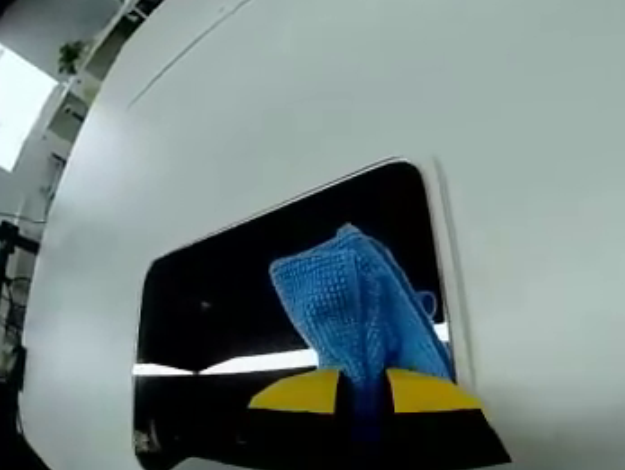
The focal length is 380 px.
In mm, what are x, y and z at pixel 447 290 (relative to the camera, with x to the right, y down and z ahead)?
(48, 21, 129)

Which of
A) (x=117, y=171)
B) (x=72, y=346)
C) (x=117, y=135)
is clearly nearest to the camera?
(x=72, y=346)

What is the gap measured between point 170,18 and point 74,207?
42.0cm

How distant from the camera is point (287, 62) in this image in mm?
257

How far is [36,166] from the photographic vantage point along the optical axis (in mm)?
4046

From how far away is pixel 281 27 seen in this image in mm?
288

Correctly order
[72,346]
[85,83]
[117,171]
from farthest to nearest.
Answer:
[85,83] > [117,171] > [72,346]

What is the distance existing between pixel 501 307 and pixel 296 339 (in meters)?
0.084

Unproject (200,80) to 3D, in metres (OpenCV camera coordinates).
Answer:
(-0.117, -0.156, 0.354)

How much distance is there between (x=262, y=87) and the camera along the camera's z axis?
0.869ft

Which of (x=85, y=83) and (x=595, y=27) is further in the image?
(x=85, y=83)

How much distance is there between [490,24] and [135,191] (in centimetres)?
33.7

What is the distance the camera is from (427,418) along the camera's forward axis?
3.11 inches

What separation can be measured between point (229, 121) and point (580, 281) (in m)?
0.252

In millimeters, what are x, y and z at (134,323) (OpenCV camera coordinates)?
(-139, 70, 267)

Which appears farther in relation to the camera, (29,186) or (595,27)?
(29,186)

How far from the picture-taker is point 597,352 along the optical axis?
8.8 centimetres

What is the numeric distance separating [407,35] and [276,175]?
0.364 ft

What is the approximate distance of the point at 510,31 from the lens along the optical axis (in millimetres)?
145

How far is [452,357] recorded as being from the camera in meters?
0.118

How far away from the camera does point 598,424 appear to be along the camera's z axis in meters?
0.079

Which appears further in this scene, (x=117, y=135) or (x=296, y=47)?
(x=117, y=135)

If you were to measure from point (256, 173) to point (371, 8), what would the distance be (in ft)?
0.447
